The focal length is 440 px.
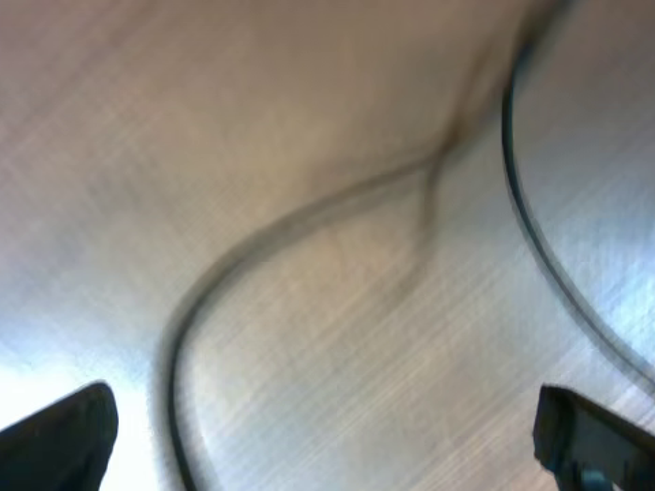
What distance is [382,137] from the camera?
19.6 centimetres

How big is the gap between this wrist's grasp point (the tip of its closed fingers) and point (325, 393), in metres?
0.108

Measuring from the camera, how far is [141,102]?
19.2 centimetres

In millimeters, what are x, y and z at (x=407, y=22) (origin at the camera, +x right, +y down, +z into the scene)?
(35, -99, 194)

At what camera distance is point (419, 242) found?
7.76 inches

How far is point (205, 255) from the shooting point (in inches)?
7.68

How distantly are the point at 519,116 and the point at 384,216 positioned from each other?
7.6cm

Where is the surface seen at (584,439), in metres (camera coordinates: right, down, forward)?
(0.046, 0.035, 0.078)

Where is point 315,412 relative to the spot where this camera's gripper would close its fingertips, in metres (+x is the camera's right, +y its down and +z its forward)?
(-0.006, 0.040, 0.103)

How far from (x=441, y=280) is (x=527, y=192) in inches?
2.18

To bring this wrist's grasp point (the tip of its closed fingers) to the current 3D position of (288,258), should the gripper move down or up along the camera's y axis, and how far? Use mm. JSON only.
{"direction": "up", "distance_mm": 29}

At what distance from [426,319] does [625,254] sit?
9.7 centimetres

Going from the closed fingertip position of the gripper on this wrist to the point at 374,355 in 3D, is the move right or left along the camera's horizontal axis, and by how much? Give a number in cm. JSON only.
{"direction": "right", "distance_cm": 2.0}

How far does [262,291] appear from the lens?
0.196m

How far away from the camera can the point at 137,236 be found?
194 mm

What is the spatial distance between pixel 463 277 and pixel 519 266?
0.086 ft

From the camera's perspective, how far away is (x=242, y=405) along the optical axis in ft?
0.647

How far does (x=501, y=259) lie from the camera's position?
19.8cm

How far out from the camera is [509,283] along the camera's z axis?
0.199 m

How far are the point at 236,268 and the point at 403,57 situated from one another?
11.8 centimetres

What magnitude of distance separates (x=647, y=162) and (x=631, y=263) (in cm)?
4.7

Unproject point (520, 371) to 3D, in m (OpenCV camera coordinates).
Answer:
(0.088, 0.057, 0.200)
